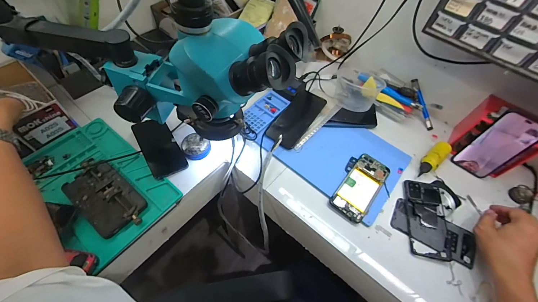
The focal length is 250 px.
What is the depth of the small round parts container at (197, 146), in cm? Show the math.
Edge pixels: (180, 146), (211, 146)
Actual size across the view: about 6.8 cm
Size in pixels = 211 - 180 = 31 px
Distance = focal length * actual size / size in pixels = 250 * 6.8 / 31 = 54.8 cm
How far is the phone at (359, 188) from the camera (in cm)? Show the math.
Edge pixels: (375, 159), (341, 213)
Actual size across the view: about 13.7 cm
Size in pixels = sqrt((375 - 341)^2 + (213 - 159)^2) = 64 px
Distance = focal length * actual size / size in pixels = 250 * 13.7 / 64 = 53.5 cm
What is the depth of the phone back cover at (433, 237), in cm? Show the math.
Edge pixels: (390, 220), (475, 248)
Actual size across the view: about 17.9 cm
Size in pixels = sqrt((475 - 390)^2 + (248 - 220)^2) = 89 px
Distance = focal length * actual size / size in pixels = 250 * 17.9 / 89 = 50.3 cm
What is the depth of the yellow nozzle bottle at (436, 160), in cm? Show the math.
Edge pixels: (448, 143), (417, 176)
Actual size across the view: about 10.6 cm
Size in pixels = sqrt((448 - 417)^2 + (176 - 143)^2) = 45 px
Distance = focal length * actual size / size in pixels = 250 * 10.6 / 45 = 58.9 cm
